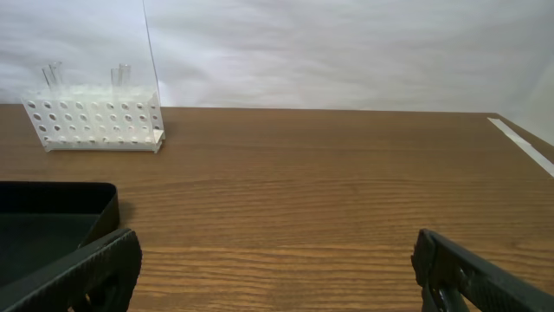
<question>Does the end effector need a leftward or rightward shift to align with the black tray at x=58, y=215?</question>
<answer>left</answer>
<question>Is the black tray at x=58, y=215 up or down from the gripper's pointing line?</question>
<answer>down</answer>
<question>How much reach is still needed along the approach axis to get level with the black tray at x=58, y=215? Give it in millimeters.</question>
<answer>182 mm</answer>
